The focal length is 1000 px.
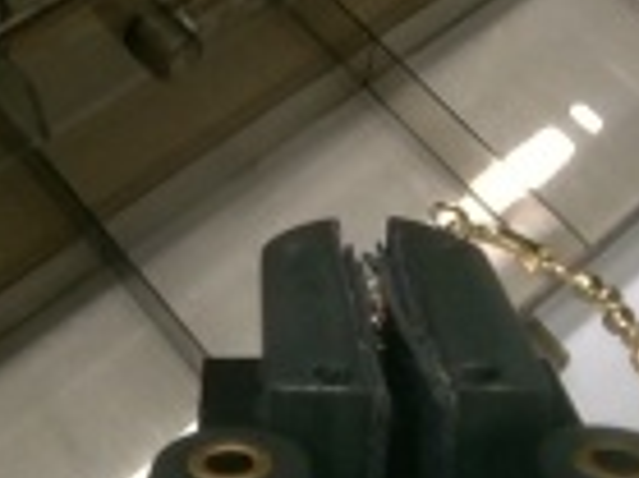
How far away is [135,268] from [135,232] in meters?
0.015

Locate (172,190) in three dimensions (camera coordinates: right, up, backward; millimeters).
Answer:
(-32, 10, -215)

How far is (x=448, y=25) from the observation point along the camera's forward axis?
243mm

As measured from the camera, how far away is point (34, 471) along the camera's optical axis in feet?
0.610

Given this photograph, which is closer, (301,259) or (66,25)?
(301,259)

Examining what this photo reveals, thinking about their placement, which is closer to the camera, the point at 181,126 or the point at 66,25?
the point at 66,25

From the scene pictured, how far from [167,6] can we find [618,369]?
0.115 meters

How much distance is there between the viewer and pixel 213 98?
0.226m

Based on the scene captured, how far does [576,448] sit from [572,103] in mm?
172

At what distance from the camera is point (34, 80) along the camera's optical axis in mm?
162

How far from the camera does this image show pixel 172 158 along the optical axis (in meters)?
0.218

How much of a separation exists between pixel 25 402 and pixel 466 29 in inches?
5.27

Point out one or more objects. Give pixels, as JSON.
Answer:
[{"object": "gold chain", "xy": [604, 310]}]

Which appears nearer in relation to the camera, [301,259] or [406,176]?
[301,259]

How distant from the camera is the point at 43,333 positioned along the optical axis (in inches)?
7.82

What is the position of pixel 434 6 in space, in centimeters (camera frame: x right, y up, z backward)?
(2.7, 5.6, -24.4)

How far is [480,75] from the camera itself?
0.237 meters

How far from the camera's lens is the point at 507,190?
0.729 ft
